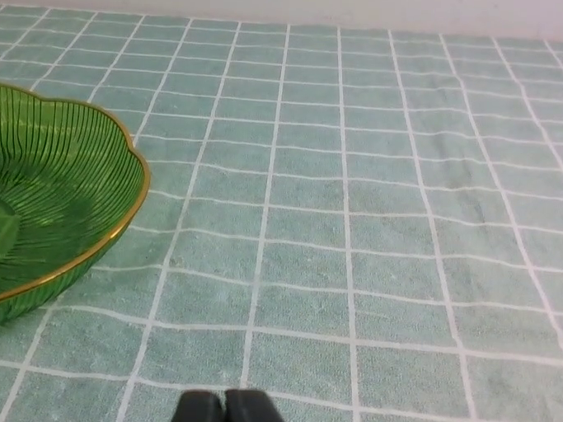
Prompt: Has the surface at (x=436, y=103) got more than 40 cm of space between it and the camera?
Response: yes

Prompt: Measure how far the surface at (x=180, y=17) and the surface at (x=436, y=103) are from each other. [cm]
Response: Looks like 28.5 cm.

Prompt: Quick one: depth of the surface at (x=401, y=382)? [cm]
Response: The surface at (x=401, y=382) sits about 33.1 cm away.

